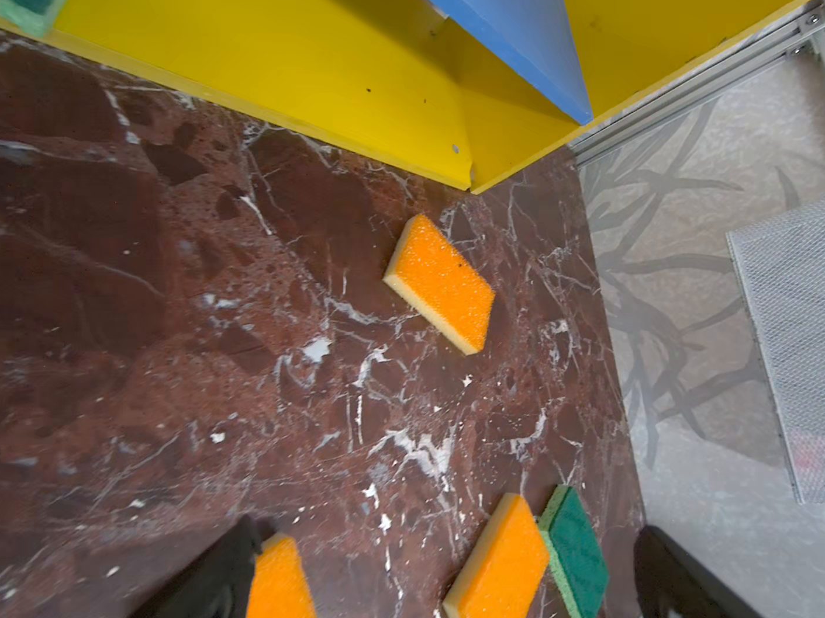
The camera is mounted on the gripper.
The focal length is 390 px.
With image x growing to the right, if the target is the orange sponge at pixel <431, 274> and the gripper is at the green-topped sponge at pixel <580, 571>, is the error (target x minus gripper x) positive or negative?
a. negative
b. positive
a
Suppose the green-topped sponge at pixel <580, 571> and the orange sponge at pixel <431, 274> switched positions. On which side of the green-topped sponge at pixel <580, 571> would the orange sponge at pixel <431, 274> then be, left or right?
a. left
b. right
b
